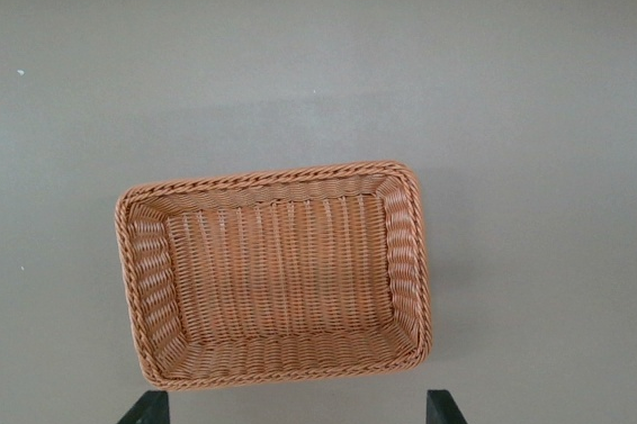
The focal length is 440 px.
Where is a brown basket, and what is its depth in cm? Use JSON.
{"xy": [266, 177], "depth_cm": 48.3}
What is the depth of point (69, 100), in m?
0.534
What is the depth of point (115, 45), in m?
0.527
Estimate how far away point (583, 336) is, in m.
0.569
